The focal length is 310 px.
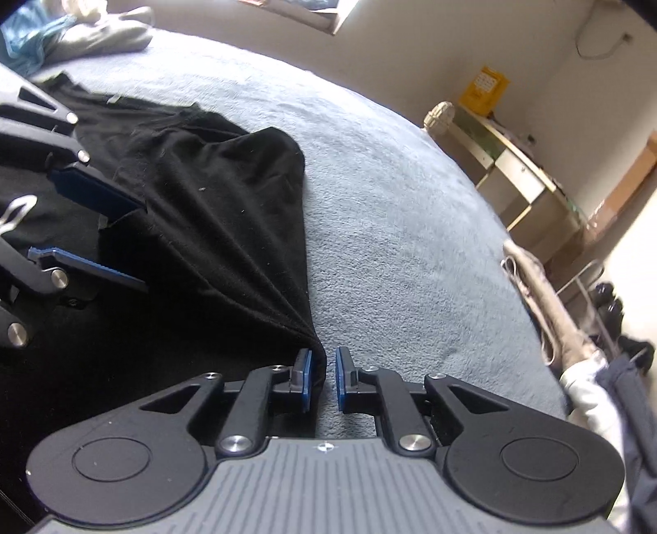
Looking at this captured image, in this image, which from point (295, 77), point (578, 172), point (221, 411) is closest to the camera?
point (221, 411)

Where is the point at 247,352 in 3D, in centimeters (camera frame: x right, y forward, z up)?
(-3.9, 13.8, -3.2)

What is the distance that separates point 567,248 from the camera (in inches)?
35.25

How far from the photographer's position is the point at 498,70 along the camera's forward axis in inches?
40.33

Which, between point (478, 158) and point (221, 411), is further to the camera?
point (478, 158)

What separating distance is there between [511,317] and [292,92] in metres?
0.47

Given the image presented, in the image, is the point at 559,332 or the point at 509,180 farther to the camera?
the point at 509,180

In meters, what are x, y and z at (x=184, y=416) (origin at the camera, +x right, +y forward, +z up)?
(-0.036, 0.065, -0.033)

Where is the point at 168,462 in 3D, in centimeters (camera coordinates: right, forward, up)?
(-3.3, 4.8, -3.6)

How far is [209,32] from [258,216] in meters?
1.42

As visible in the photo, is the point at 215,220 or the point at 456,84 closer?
the point at 215,220

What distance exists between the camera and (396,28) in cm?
99.2

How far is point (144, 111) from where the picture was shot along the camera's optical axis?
8.47 inches

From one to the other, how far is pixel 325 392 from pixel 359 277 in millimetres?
97

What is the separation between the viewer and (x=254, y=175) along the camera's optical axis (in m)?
0.21

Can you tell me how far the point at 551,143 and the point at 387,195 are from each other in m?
1.24

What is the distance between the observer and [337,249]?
22.9 cm

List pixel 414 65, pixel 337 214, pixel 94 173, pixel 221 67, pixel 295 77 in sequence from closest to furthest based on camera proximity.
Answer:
pixel 94 173
pixel 337 214
pixel 221 67
pixel 295 77
pixel 414 65

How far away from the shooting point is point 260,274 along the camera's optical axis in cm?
15.2

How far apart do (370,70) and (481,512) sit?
1.52 m

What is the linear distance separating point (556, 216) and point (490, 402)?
111.8 cm

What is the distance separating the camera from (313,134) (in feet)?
1.15

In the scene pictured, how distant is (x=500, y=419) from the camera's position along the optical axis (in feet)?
0.20
